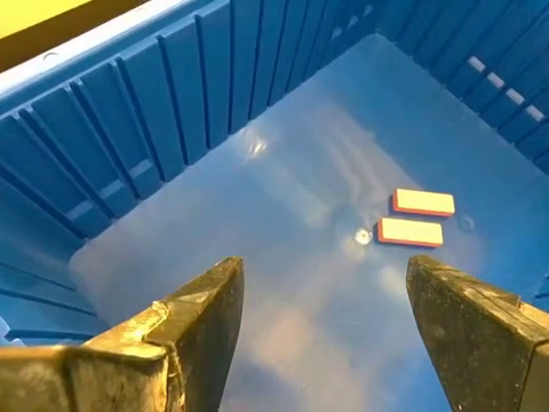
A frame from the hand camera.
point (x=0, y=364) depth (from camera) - 3.6 cm
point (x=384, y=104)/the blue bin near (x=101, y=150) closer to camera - the blue bin near (x=101, y=150)
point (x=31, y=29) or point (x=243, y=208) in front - point (x=243, y=208)
